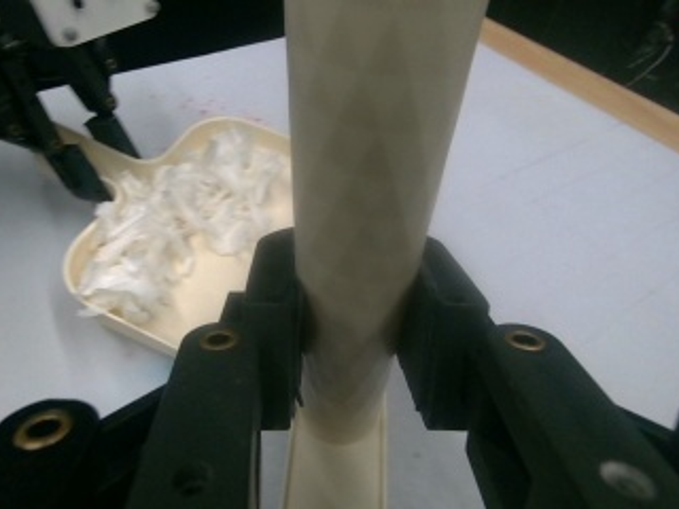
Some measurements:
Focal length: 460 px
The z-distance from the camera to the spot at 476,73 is 0.45 m.
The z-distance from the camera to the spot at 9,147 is 0.32 m.
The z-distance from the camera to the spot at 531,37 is 1.39 m.
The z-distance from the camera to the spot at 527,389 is 0.06 m.
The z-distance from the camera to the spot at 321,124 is 0.06 m.
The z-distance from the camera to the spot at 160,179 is 0.28 m.
